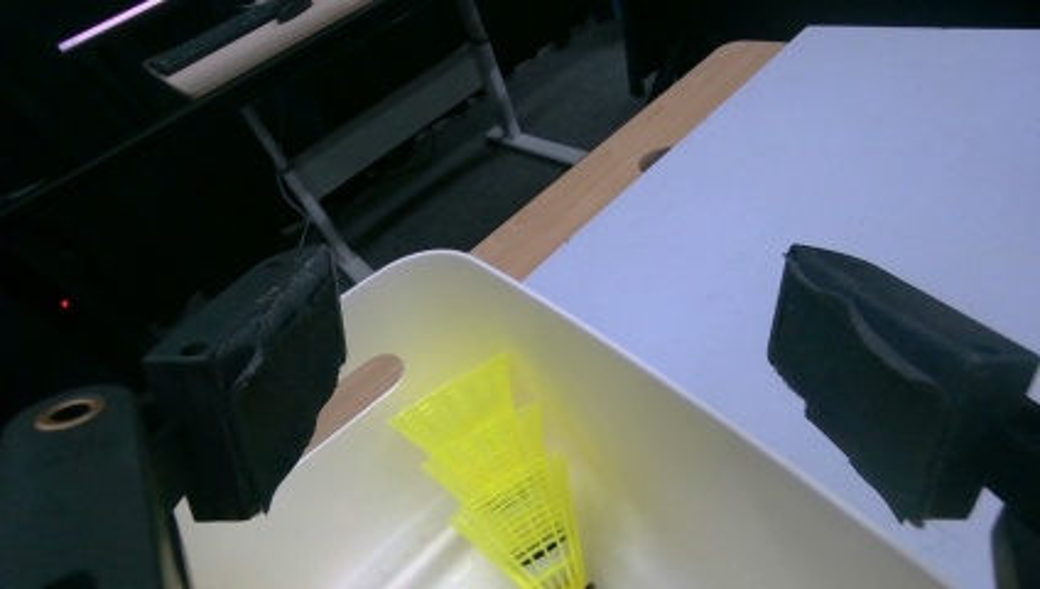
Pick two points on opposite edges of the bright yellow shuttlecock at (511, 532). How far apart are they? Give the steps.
Physical size ≈ 4.8 cm
Endpoints: (470, 541), (573, 520)
Size in the image = √((573 - 470)² + (541 - 520)²) = 105 px
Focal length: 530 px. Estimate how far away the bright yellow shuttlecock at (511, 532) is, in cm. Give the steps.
Depth = focal length · physical size / size in the image = 530 · 4.8 / 105 = 24.2 cm
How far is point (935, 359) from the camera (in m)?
0.066
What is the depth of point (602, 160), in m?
0.556
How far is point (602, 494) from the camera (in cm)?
27.3
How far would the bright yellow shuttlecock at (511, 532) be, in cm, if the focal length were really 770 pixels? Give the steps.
Depth = focal length · physical size / size in the image = 770 · 4.8 / 105 = 35.2 cm
